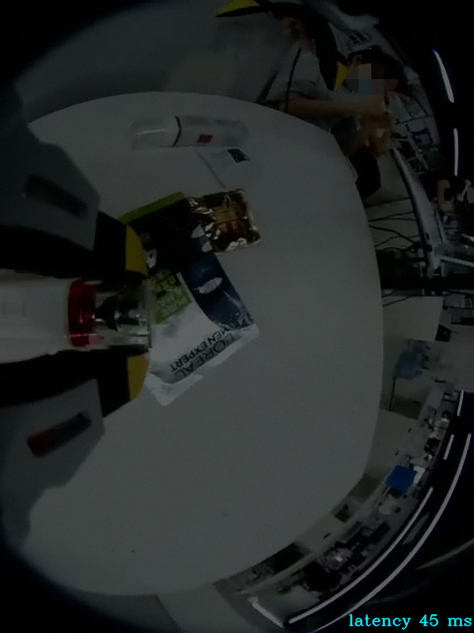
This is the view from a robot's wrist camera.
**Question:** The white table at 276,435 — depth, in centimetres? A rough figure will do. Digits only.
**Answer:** 24

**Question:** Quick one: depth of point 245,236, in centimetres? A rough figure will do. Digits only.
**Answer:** 20

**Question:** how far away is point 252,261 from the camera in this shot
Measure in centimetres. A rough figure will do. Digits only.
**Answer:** 21

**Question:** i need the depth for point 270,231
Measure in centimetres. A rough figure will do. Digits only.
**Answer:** 22

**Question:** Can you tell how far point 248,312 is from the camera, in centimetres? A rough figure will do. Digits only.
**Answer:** 20

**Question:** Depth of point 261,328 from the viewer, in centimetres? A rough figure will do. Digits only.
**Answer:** 22

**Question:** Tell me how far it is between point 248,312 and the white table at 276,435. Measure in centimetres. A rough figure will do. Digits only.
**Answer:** 17

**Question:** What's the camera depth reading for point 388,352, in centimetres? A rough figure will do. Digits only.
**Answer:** 218

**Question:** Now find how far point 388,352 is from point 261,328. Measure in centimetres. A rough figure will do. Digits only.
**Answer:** 282

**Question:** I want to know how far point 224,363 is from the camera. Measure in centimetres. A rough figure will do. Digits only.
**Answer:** 20

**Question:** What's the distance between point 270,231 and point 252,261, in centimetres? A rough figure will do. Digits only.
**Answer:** 4

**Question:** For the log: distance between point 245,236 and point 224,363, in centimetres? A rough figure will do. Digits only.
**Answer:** 13

